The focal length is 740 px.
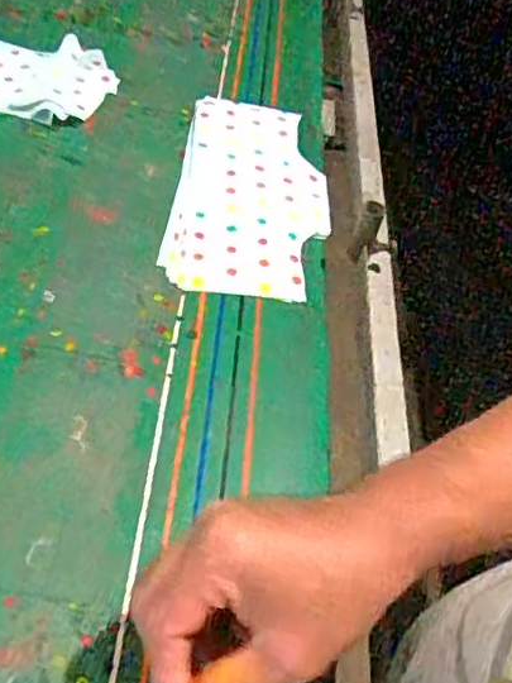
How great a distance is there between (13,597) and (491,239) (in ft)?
2.869

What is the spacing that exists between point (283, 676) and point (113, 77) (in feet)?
2.187

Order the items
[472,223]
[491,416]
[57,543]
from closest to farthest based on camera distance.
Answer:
[491,416] → [57,543] → [472,223]

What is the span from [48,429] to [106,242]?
0.646 ft

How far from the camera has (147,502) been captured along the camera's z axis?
490 mm

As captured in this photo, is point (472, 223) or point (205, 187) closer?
point (205, 187)

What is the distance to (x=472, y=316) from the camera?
1.159 m

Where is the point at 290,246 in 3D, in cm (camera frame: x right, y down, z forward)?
(3.0, -8.7, 67.0)

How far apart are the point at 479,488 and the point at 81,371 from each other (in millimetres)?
294

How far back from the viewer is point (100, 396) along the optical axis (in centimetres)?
53.8

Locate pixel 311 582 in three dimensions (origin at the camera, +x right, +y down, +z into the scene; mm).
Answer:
(25, 109, 355)

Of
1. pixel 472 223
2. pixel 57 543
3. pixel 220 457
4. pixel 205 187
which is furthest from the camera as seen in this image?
pixel 472 223

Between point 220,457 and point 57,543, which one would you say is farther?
point 220,457

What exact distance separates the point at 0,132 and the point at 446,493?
1.856 ft

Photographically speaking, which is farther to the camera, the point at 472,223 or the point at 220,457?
the point at 472,223

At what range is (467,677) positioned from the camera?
316 millimetres

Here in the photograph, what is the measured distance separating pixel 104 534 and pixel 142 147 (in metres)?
0.422

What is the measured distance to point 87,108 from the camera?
76.8 centimetres

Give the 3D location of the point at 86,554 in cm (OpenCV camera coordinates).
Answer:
(-10.3, 12.7, 46.0)

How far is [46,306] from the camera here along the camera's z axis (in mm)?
581

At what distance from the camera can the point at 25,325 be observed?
0.566 metres

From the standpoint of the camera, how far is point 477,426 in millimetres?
410

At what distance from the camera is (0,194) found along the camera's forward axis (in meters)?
0.657
